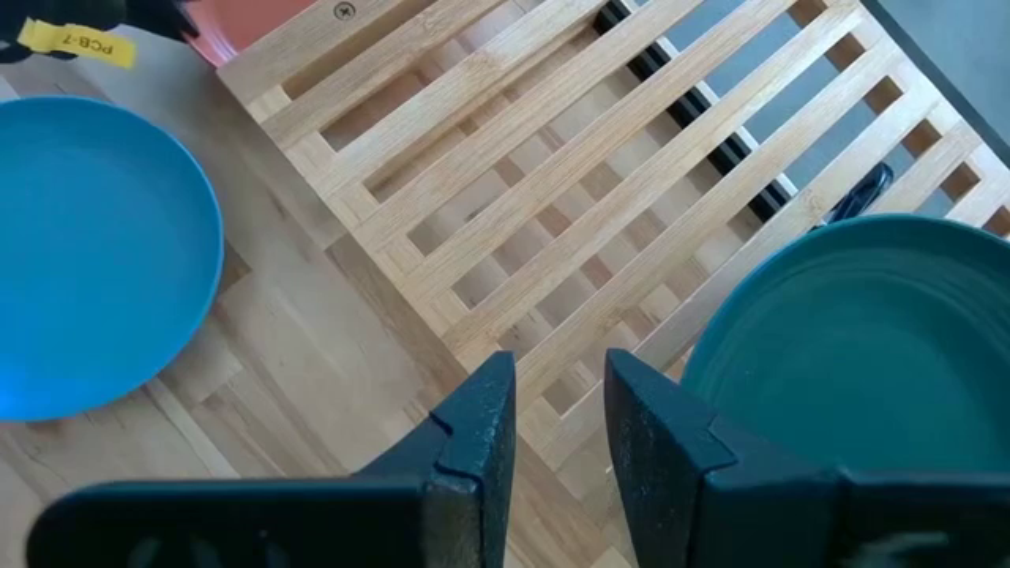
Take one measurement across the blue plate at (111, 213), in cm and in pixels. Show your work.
True size ~ 18.5 cm
Opposite edges: (111, 106), (111, 399)
Size in pixels = 399 - 106 = 293 px
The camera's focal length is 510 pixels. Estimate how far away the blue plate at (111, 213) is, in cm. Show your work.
Depth = focal length * true size / size in pixels = 510 * 18.5 / 293 = 32.2 cm
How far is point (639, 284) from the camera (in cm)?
20.9
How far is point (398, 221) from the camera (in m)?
0.20
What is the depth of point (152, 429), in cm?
32.8
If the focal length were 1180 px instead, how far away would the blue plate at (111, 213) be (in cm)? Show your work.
Depth = focal length * true size / size in pixels = 1180 * 18.5 / 293 = 74.5 cm
